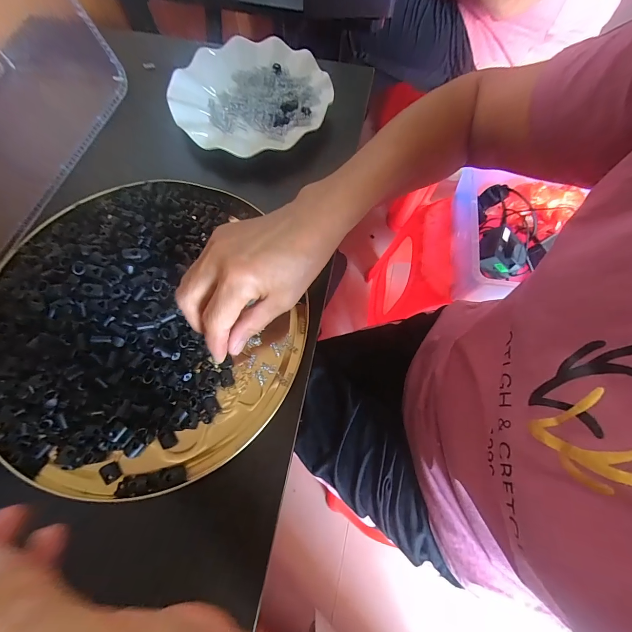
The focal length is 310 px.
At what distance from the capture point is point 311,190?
24.6 cm

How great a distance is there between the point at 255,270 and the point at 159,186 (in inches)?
8.14

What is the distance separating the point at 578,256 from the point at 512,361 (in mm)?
81

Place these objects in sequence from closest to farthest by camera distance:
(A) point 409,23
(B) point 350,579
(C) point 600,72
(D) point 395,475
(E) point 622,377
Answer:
(E) point 622,377 → (C) point 600,72 → (D) point 395,475 → (A) point 409,23 → (B) point 350,579

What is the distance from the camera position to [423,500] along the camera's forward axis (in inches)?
13.72

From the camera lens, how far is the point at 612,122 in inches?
7.93

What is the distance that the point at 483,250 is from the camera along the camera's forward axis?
58.7 cm

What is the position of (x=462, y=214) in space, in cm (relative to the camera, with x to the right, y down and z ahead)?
(30.2, -20.9, 64.7)

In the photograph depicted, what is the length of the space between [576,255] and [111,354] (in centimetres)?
34.3

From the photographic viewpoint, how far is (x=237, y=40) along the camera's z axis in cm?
39.6

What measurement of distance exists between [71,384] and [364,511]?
1.137 ft

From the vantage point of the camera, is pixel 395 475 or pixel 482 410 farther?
pixel 395 475

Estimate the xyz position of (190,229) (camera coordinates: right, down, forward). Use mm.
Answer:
(-129, -88, 321)

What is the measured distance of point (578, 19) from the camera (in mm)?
598

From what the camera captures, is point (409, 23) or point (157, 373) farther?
point (409, 23)

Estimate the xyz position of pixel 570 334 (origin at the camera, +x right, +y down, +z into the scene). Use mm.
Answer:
(159, 11, 196)

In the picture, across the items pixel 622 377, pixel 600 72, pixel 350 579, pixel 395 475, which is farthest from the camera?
pixel 350 579

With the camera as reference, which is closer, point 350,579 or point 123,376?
point 123,376

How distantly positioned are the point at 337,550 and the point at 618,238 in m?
1.01

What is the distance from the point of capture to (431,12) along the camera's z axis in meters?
0.63

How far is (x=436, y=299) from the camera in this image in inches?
24.92

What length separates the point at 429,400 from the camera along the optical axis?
13.81 inches

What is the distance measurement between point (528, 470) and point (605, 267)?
130mm
